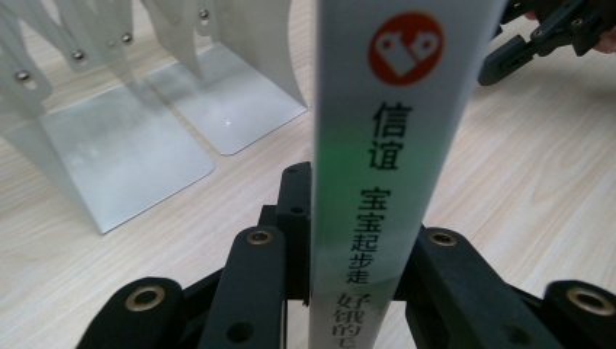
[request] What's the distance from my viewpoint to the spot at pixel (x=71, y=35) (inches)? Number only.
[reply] 9.5
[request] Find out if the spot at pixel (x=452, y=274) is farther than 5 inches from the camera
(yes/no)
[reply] No.
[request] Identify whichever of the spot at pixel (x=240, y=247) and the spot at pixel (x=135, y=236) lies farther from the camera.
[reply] spot at pixel (x=135, y=236)
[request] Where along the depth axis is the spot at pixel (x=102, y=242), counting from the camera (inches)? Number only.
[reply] 7.5
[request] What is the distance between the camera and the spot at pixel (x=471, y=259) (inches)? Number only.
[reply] 2.6
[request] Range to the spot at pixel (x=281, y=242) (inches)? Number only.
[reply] 2.9
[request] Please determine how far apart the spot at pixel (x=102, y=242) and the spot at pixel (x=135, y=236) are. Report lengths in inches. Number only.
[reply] 0.8
